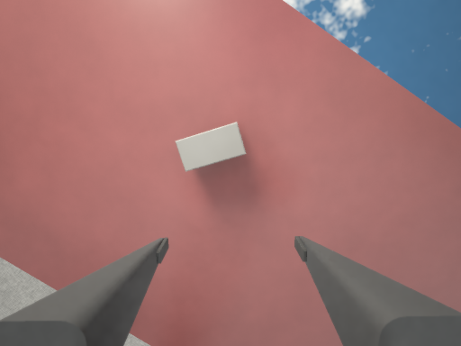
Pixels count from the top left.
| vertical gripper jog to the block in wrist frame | up by 6.1cm |
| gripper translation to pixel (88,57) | left by 12.3cm; up by 13.5cm; forward by 6.9cm |
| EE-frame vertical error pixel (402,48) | up by 13.7cm |
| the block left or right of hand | left |
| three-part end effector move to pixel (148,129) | left by 7.5cm; up by 7.4cm; forward by 6.4cm |
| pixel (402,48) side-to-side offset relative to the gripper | right by 13.6cm |
